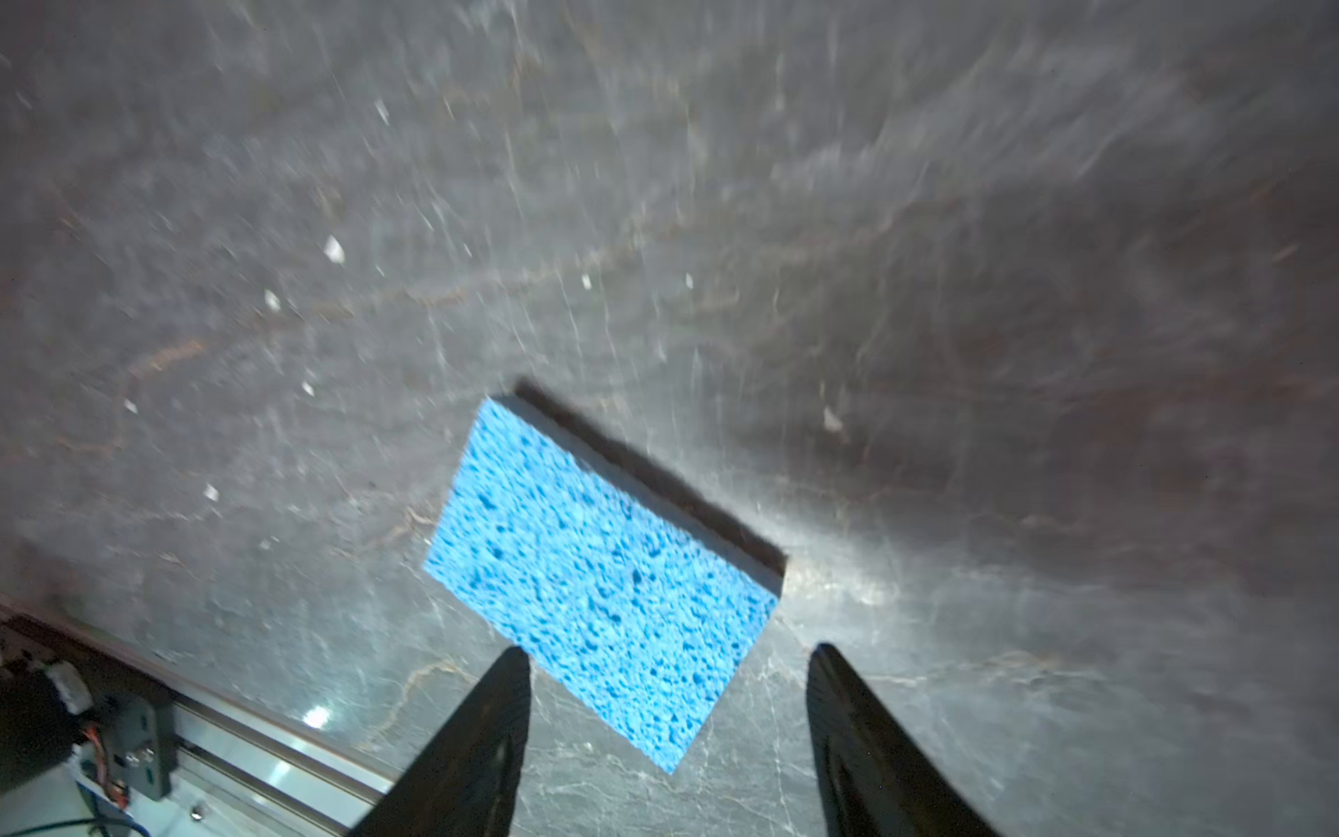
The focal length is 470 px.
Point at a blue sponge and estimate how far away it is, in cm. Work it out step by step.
Position in the image: (616, 591)
Edge pixels: (453, 488), (729, 679)
Size in the image = sqrt((729 - 453)^2 + (679 - 488)^2) = 336 px
Actual size: about 11.9 cm
Distance from the camera = focal length * actual size / size in the image = 470 * 11.9 / 336 = 16.6 cm
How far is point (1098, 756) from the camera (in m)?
0.13
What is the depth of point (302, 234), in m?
0.22
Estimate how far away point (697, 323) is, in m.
0.16
